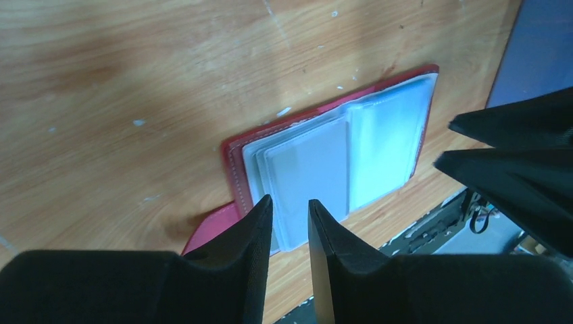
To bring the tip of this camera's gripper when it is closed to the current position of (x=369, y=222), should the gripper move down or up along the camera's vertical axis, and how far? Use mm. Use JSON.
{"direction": "down", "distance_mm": 36}

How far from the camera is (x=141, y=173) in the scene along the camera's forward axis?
0.13 meters

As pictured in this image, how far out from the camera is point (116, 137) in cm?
11.8

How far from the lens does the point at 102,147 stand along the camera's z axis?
0.12m

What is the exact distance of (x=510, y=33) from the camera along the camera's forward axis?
0.781 feet

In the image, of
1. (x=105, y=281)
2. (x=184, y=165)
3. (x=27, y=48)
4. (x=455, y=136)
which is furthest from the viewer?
(x=455, y=136)

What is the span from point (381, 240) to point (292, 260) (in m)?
0.12

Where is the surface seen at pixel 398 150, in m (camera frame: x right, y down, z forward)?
(0.080, -0.011, 0.220)

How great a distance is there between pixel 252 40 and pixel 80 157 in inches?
3.35

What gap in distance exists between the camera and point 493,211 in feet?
1.48

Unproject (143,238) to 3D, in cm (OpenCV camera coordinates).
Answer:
(-7.7, 3.8, 15.0)

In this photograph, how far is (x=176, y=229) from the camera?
0.519 feet

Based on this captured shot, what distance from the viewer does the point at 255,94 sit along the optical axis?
0.465 feet

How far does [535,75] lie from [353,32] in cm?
18.7

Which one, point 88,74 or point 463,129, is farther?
point 463,129

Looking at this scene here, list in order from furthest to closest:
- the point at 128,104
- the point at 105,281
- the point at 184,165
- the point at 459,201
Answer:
the point at 459,201, the point at 184,165, the point at 128,104, the point at 105,281

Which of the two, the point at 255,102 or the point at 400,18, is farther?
the point at 400,18

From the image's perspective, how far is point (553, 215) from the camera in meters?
0.15

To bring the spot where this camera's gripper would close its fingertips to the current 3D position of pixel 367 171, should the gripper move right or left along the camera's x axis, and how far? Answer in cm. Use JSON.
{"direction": "right", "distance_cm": 5.6}

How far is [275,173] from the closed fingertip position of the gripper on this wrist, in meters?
0.02

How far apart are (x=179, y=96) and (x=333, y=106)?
3.36 inches

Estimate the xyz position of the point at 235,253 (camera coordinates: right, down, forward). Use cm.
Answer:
(-1.5, 2.3, 7.7)

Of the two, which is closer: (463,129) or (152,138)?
(152,138)

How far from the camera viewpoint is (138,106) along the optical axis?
4.58 inches

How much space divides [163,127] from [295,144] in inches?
2.71

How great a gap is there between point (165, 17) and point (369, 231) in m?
0.25

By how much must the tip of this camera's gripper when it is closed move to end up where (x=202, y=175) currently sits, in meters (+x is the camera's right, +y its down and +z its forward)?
(-0.045, -0.013, 0.000)
